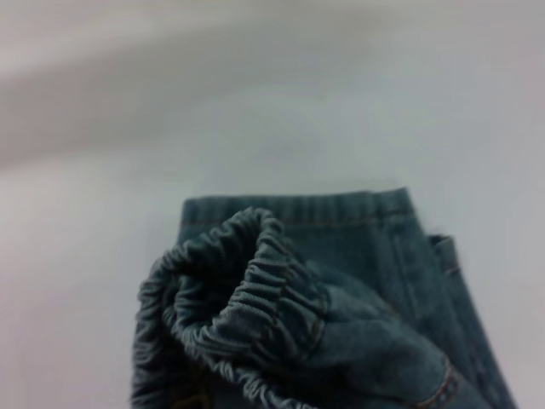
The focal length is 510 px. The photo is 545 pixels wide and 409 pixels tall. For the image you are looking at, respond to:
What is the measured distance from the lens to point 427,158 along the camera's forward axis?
339 mm

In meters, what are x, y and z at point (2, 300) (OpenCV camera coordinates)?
(-0.142, 0.049, 0.267)

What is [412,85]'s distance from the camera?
1.185 feet

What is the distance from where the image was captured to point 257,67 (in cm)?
34.9

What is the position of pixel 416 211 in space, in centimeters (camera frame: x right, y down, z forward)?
(8.5, 0.4, 31.8)

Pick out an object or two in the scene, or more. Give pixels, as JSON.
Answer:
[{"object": "gathered waist", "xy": [246, 307]}]

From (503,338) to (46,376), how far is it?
245 millimetres

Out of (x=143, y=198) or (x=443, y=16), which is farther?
(x=443, y=16)

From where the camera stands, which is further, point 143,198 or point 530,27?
point 530,27

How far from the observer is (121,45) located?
34.1 centimetres

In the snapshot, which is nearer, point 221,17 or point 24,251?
point 24,251

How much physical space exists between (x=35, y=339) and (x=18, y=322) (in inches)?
0.50

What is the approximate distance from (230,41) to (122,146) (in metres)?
0.107

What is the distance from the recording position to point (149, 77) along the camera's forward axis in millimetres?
334

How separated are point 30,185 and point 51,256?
0.044 meters

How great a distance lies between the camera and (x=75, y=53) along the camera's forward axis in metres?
0.332

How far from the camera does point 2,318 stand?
0.264 meters

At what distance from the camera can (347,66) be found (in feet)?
1.180
